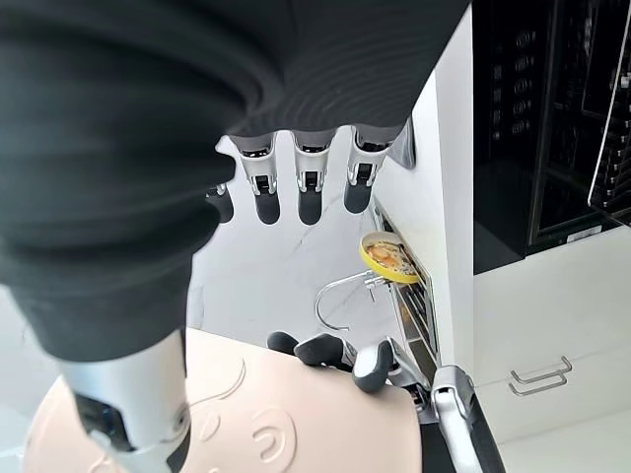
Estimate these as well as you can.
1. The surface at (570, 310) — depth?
Roughly 23.6 inches.
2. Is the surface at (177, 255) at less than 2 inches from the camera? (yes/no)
No.
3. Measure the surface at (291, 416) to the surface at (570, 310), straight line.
Roughly 27.8 inches.
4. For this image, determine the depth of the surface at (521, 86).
Roughly 13.9 inches.
